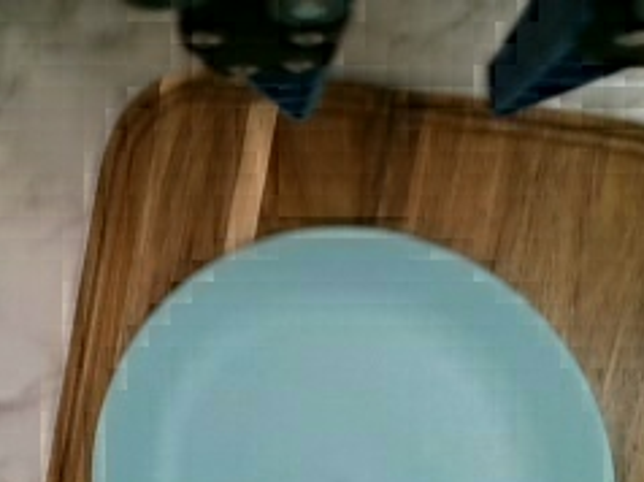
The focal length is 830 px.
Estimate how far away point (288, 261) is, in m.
0.417
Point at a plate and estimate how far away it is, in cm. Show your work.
Position in the image: (353, 475)
Opposite edges: (98, 438), (604, 438)
Span in the image = 604 - 98 = 506 px
Actual span ≈ 24.5 cm
Distance from the camera = focal length * actual span / span in the image = 830 * 24.5 / 506 = 40.2 cm
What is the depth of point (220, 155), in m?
0.439
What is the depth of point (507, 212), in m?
0.412
